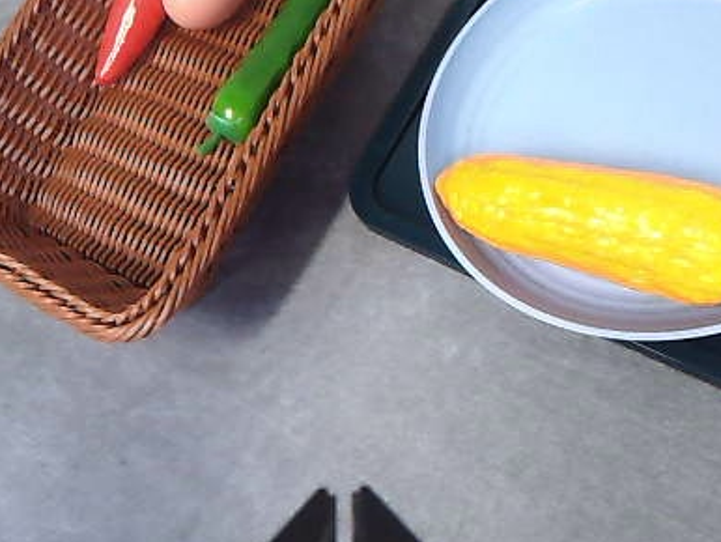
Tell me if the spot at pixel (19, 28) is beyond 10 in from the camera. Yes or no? yes
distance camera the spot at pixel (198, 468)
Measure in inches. approximately 15.8 in
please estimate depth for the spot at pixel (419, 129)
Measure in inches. approximately 16.8 in
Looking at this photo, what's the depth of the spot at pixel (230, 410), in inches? approximately 16.0 in
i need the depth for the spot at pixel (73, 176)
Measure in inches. approximately 18.9 in
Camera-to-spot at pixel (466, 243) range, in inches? approximately 14.6 in
